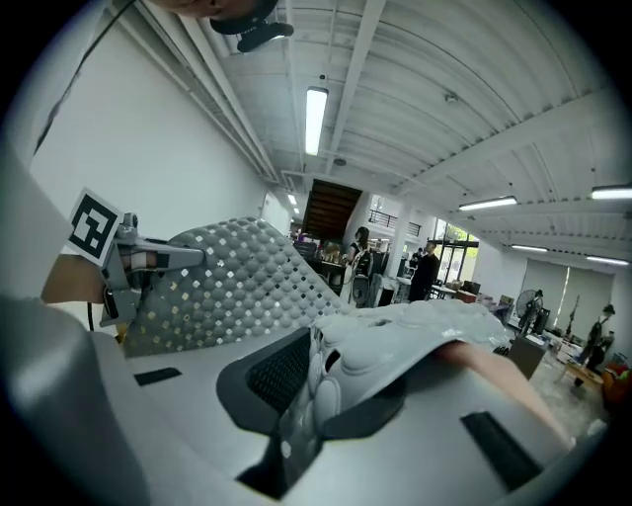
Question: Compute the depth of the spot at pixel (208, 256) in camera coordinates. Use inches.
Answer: ~8.6 in

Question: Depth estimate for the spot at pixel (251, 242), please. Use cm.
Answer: ~26.8 cm

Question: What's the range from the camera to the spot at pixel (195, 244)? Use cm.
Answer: ~20.8 cm

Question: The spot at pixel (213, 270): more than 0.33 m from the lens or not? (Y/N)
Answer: N

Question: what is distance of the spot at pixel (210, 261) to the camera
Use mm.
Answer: ~220 mm

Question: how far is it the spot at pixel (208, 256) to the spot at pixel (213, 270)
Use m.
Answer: ~0.025 m

